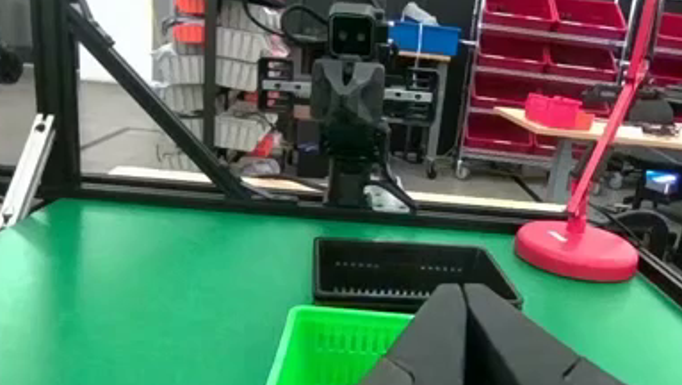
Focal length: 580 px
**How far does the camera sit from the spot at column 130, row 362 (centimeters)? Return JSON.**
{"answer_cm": 42.1}

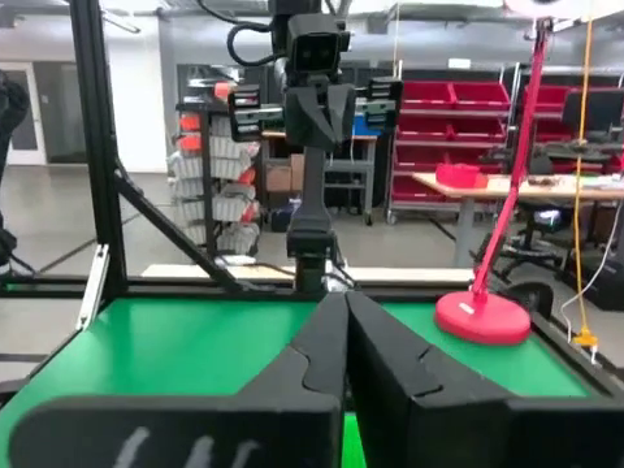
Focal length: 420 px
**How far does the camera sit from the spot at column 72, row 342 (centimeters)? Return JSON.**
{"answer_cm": 60.0}

